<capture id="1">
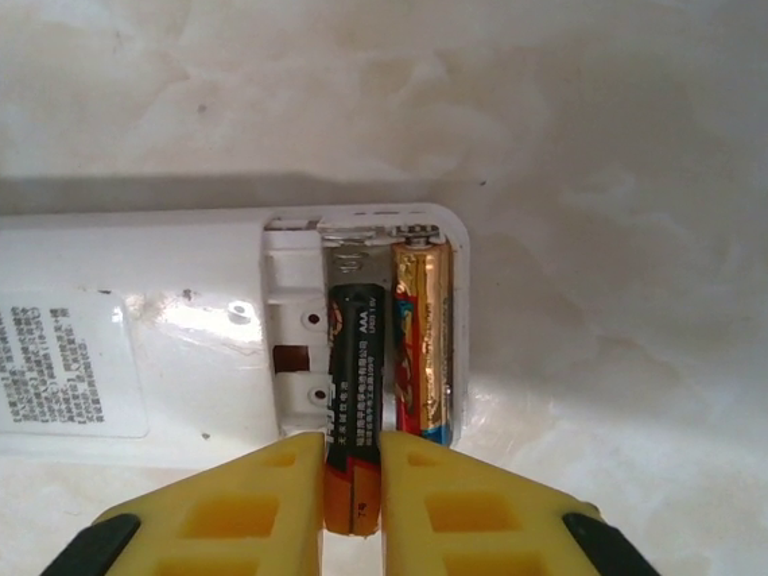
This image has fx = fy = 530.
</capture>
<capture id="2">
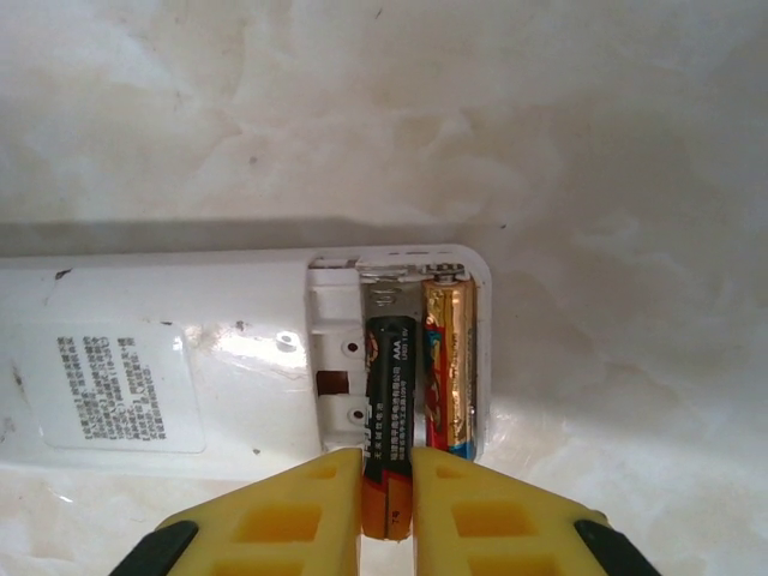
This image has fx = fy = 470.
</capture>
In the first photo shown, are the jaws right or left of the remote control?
Right
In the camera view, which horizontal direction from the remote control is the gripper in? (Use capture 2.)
Right
